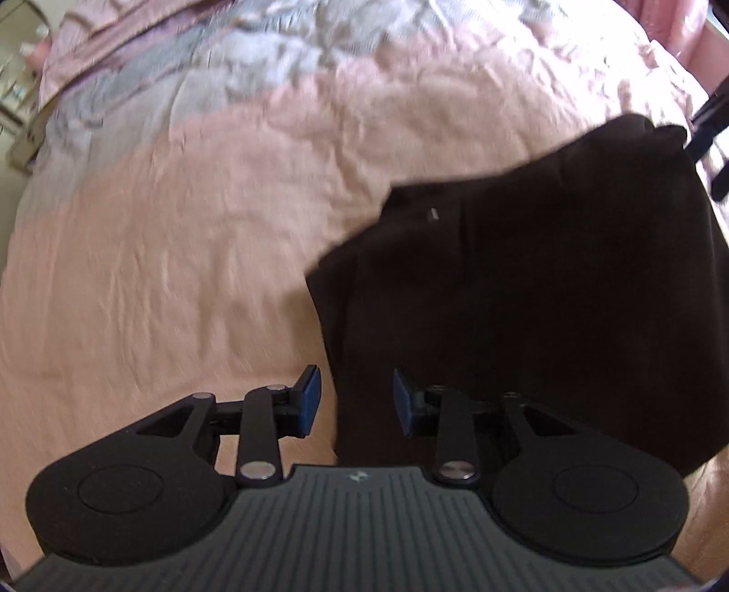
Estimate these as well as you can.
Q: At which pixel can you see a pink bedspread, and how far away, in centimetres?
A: (182, 251), 31.3 cm
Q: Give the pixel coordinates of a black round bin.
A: not in frame
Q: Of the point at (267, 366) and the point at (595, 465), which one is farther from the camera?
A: point at (267, 366)
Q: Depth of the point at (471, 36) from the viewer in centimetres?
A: 30.4
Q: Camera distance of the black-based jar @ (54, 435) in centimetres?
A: no black-based jar in this image
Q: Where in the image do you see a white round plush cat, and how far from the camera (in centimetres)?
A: not visible
